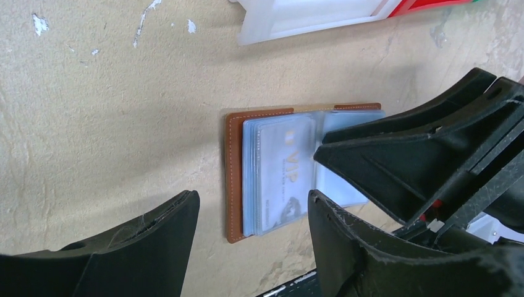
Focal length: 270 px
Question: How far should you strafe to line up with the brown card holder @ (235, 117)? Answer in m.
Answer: left by 0.013

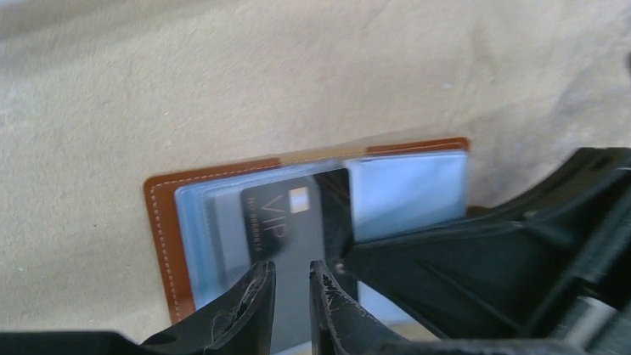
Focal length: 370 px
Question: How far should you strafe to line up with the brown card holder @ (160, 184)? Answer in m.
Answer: left by 0.053

